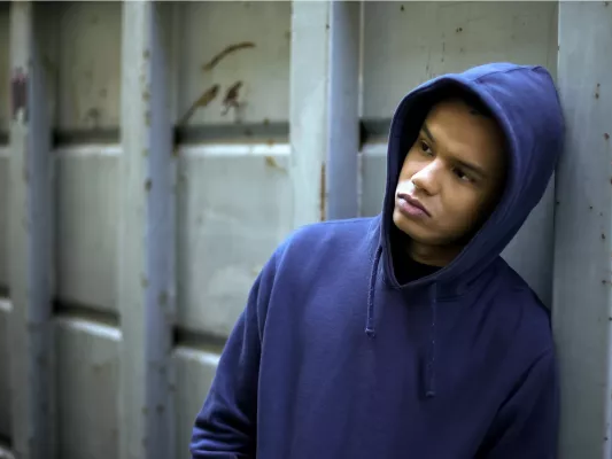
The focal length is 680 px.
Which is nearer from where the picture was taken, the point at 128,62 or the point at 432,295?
the point at 432,295

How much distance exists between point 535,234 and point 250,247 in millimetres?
765

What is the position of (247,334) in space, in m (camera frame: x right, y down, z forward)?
(-0.12, 0.21, 1.35)

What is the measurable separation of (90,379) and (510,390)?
5.00ft

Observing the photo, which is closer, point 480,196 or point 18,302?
point 480,196

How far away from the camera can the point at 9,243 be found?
2434 mm

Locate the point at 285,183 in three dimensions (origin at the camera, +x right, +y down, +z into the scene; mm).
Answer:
(-52, -117, 1695)

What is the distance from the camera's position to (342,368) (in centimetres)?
121

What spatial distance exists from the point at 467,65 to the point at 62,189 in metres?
1.52

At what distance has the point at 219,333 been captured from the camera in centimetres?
187

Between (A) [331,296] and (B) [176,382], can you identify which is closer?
(A) [331,296]

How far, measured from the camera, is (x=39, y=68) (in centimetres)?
229

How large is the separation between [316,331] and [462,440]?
1.05 ft

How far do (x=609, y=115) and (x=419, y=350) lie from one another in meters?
0.51

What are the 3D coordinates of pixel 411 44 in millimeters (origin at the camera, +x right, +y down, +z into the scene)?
(227, -398, 1450)

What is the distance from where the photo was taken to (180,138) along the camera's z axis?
6.38 feet

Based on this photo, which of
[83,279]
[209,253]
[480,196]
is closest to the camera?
[480,196]

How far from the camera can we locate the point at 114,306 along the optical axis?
215 cm

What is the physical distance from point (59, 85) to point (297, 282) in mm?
1439

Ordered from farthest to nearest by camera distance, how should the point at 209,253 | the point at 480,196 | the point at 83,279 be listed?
the point at 83,279, the point at 209,253, the point at 480,196

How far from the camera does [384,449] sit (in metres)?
1.16

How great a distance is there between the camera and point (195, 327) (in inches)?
75.9

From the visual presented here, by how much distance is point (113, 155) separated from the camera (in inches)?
83.7
